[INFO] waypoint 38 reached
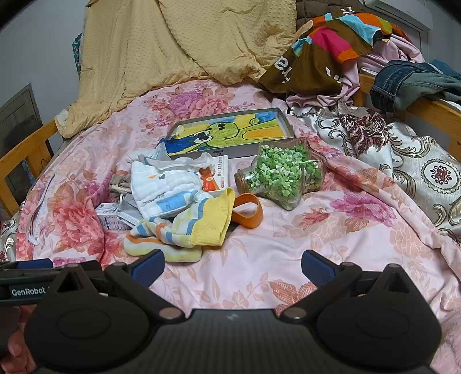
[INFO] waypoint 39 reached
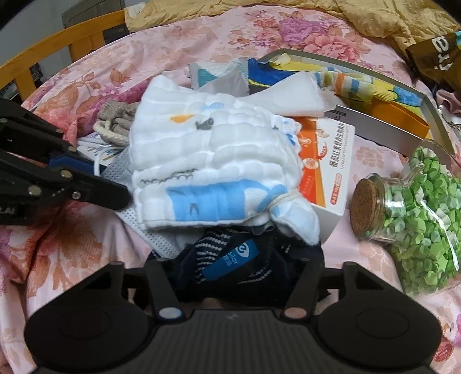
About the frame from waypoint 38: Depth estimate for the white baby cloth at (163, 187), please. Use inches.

~13.2 inches.

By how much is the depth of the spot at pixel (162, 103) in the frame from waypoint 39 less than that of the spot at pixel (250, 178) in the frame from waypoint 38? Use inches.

9.8 inches.

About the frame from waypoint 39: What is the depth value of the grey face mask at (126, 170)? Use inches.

~5.4 inches.

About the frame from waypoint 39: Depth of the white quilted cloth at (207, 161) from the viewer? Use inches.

~4.9 inches.

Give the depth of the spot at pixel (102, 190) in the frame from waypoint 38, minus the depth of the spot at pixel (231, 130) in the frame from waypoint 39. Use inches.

10.3 inches.

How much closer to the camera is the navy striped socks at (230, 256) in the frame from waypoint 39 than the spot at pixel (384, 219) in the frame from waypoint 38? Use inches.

5.4 inches.

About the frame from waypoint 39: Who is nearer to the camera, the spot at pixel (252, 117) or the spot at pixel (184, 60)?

The spot at pixel (252, 117).

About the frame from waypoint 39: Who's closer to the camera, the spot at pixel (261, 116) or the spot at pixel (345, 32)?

The spot at pixel (261, 116).

